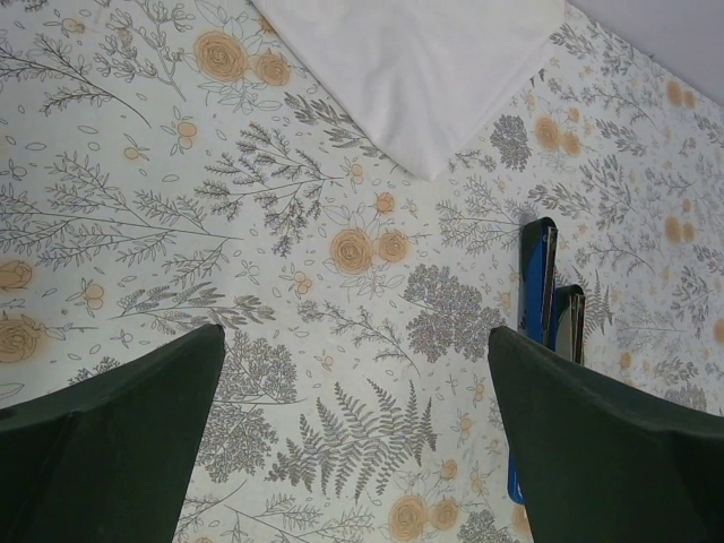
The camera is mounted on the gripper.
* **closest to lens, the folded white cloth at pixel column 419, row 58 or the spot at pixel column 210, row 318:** the spot at pixel column 210, row 318
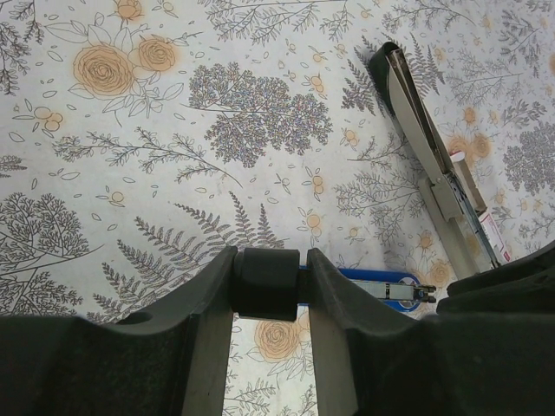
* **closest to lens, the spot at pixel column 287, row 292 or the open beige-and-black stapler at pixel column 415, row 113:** the spot at pixel column 287, row 292
